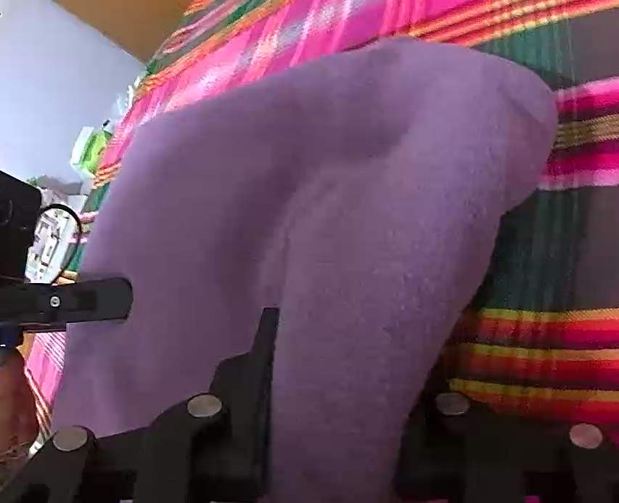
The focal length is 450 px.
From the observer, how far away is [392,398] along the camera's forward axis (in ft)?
0.277

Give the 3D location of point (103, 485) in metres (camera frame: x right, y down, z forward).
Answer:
(-0.040, 0.046, 0.072)

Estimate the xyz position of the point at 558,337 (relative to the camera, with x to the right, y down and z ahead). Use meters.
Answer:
(0.065, 0.024, 0.104)

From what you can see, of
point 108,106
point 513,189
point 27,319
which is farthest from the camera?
point 108,106

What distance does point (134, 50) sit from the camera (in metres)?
1.557

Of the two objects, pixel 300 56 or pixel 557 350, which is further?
pixel 300 56

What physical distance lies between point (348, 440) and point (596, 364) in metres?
0.065

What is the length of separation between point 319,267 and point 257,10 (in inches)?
14.32

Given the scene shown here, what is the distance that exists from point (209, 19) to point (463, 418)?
53.4 centimetres

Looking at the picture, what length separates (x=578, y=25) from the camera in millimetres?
128

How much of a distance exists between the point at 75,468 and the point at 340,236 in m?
0.075

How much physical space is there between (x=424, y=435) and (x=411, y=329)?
0.022m

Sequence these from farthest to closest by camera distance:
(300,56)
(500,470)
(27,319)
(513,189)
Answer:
(300,56)
(27,319)
(513,189)
(500,470)

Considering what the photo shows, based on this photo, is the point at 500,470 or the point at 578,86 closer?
the point at 500,470

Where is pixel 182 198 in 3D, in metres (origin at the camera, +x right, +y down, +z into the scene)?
(-0.053, -0.021, 0.180)

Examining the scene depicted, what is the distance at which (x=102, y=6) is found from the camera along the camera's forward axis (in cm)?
129.3

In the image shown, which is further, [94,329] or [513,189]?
[94,329]

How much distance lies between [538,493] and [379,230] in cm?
6.6

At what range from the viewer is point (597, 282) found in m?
0.100

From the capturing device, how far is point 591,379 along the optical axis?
0.303 feet

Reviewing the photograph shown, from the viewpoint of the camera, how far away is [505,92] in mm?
111

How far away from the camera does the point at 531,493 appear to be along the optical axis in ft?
0.227

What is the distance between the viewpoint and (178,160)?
0.604ft
